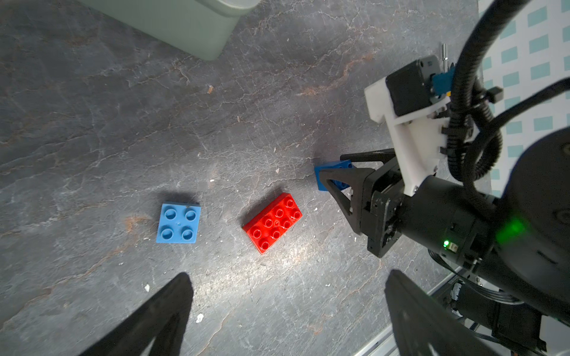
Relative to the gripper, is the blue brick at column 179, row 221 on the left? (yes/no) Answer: Yes
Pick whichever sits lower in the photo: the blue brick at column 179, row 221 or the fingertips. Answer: The fingertips are lower in the photo.
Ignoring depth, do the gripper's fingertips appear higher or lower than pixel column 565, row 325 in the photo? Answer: In the photo, the gripper's fingertips appear higher than pixel column 565, row 325.
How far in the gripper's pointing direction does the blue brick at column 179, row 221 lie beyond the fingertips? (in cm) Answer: It's 8 cm.
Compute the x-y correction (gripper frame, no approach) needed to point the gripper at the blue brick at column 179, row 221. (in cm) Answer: It's 10 cm left and 3 cm down.
